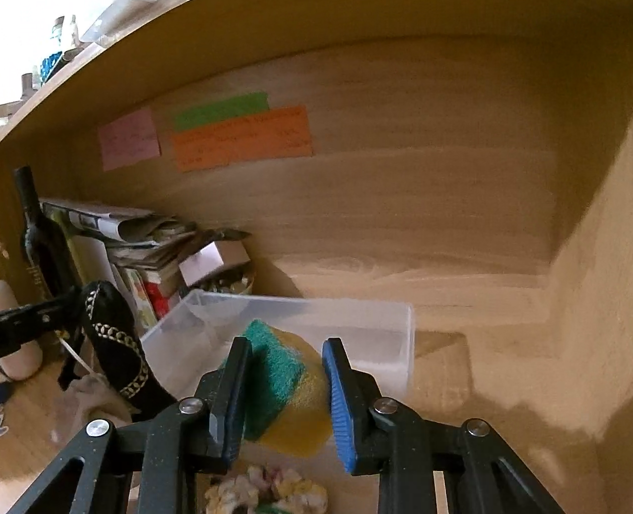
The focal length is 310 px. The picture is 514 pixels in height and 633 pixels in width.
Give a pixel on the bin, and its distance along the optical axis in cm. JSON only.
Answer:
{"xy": [393, 337], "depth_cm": 30.1}

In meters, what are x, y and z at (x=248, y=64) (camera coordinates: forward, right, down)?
(0.326, -0.078, -0.243)

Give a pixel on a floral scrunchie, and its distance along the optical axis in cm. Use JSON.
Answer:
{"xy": [268, 497], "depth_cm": 16.7}

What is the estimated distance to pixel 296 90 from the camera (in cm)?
33.4

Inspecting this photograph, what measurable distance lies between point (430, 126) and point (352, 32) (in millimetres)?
135

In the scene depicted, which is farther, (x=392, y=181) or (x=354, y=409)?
(x=392, y=181)

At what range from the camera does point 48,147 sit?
0.366m

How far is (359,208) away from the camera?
1.243 ft

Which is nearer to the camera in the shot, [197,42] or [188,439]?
[188,439]

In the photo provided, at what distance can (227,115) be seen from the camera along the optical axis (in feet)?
1.200

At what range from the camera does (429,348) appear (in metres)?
0.329

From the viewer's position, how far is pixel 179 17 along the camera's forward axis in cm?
14.2

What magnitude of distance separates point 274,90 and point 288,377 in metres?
0.348

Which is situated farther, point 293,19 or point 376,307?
point 376,307

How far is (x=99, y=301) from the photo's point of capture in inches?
5.76

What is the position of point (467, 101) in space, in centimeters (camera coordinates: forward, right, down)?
(28.9, 17.6, -17.7)

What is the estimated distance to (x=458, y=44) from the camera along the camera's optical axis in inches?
10.25

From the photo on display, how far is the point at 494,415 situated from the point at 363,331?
16.2 centimetres

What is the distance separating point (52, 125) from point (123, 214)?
0.592ft
